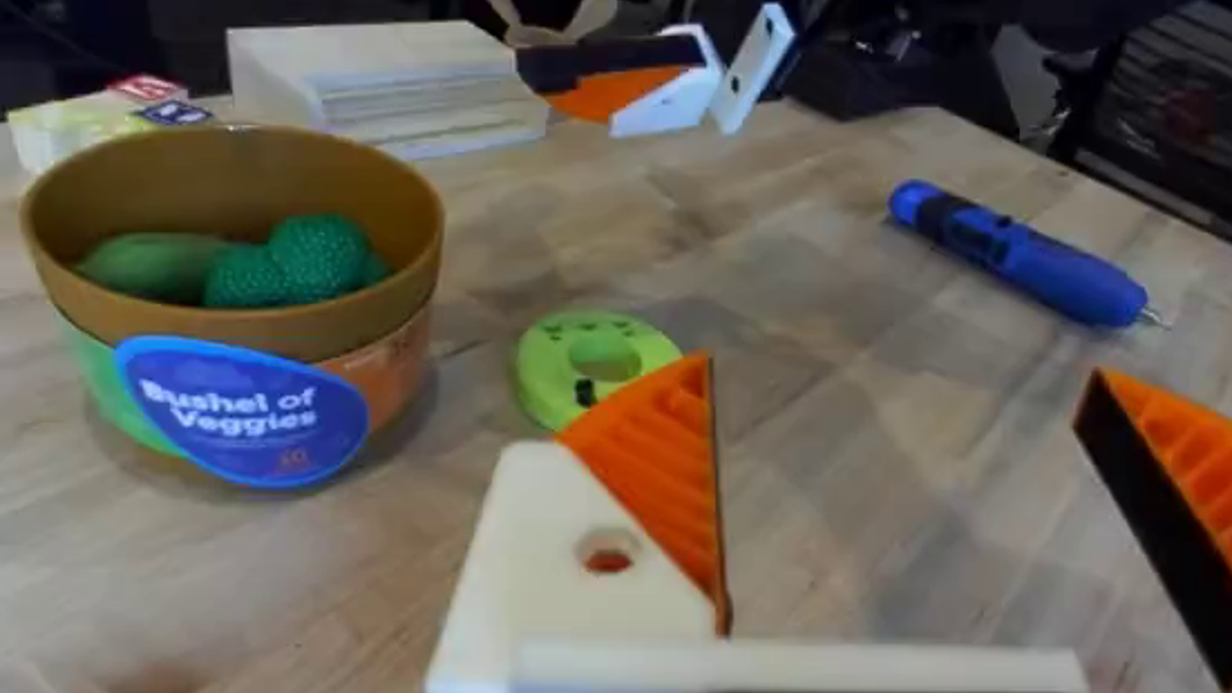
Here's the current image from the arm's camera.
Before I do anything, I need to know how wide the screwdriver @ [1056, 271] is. 0.043m.
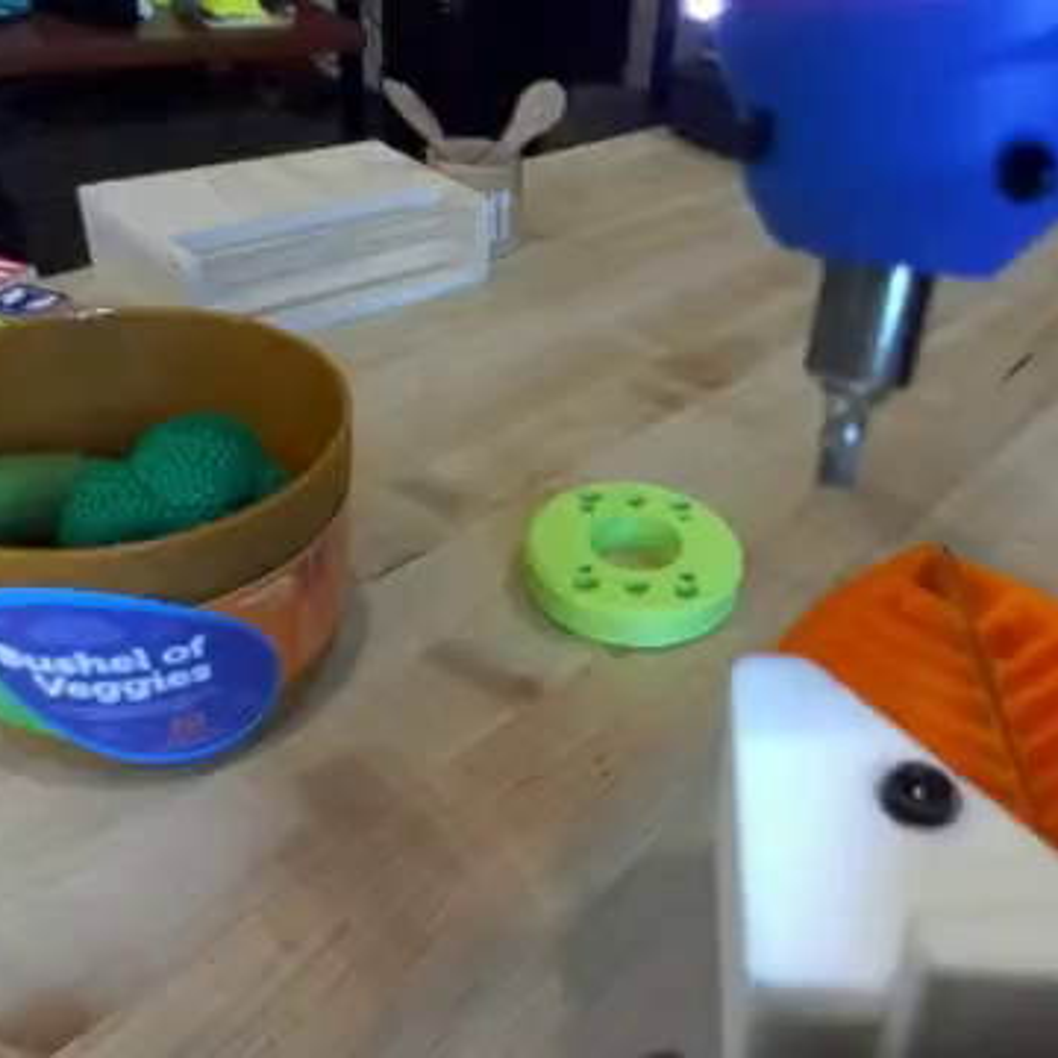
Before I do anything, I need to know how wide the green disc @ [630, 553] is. 0.087m.
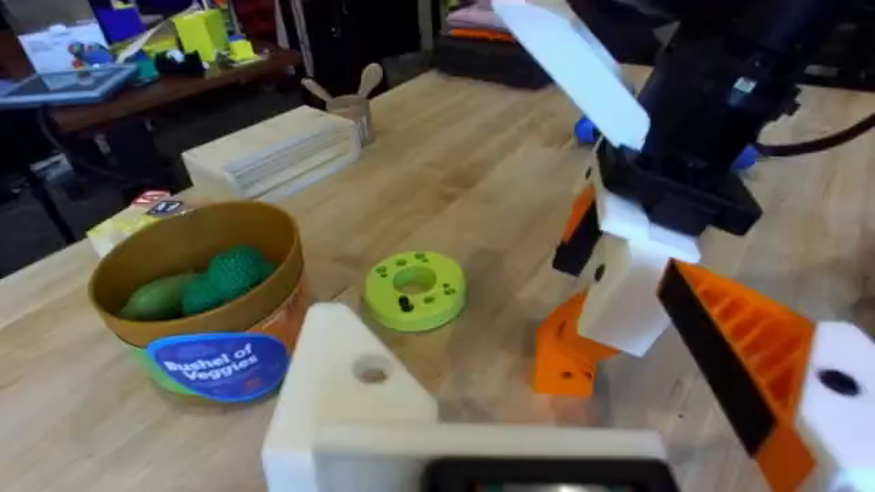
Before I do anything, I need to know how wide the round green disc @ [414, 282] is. 0.084m.
